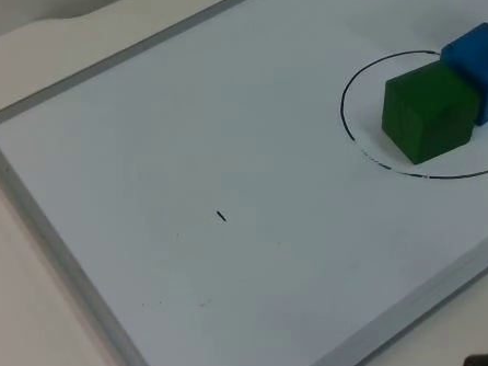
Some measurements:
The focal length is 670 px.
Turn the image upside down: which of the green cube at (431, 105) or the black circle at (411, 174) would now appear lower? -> the green cube
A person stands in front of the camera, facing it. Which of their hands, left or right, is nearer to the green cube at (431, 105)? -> left
